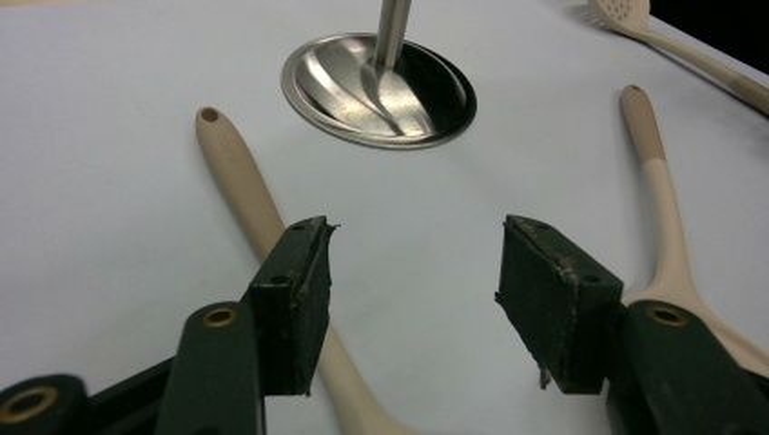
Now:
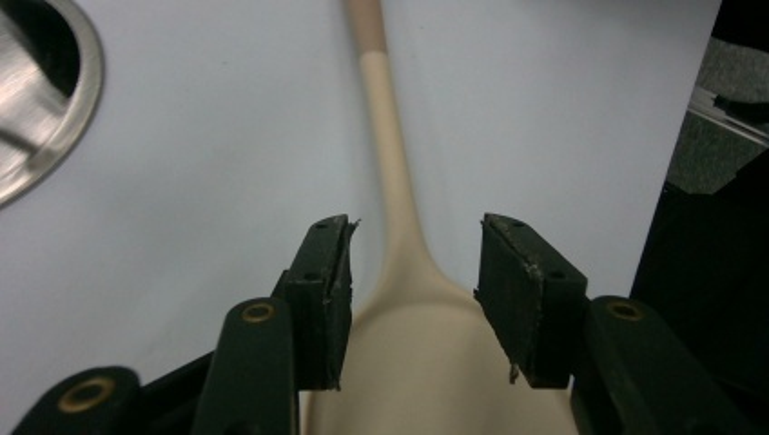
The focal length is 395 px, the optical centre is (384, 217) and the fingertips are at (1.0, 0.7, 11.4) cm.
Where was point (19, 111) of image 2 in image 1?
[401, 116]
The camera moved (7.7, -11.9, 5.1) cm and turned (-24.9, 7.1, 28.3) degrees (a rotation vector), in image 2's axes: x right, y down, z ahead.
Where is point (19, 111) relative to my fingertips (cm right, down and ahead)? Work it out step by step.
In image 1: (401, 116)
Lens distortion: small
Without the rotation = (401, 116) rotated by (24.9, -7.1, -28.3) degrees = (239, -81)
Shift in x = 239 - 19 = 220 px
Pixels from centre = 239 - 384 = -145 px
Depth = (focal length * move right - pixels from centre * move ahead) / shift = (395 * 7.7 - (-145) * 5.1) / 220 = (3041.5 - (-739.5)) / 220 = 3781 / 220 = 17.2 cm
Right of the camera ~ -16.1 cm
Down from the camera ~ -4.7 cm
From the fingertips = (right, down, depth) - fingertips = (-16.1, -4.7, 17.2) - (1.0, 0.7, 11.4) = (-17.1, -5.4, 5.8) cm
Is that point where the fingertips would close? no
